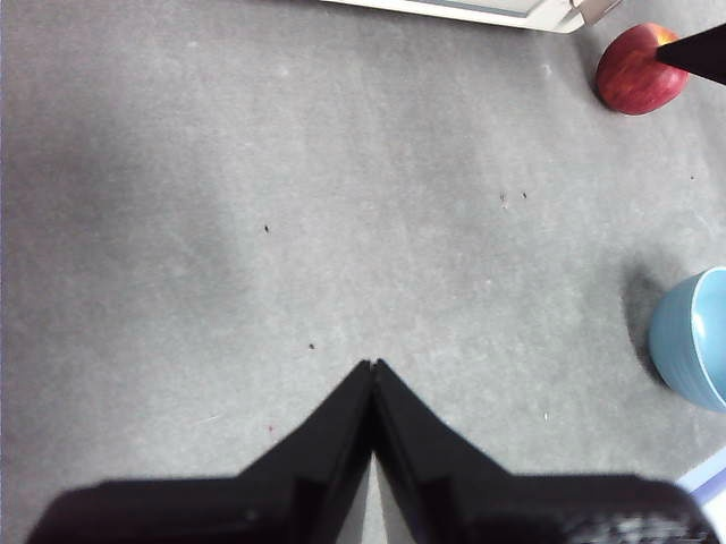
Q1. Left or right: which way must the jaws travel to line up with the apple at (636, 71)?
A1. right

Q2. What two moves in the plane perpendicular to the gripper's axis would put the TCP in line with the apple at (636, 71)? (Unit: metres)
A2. 0.228 metres to the right; 0.077 metres up

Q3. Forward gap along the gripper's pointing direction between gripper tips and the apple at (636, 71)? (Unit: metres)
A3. roughly 0.374 metres

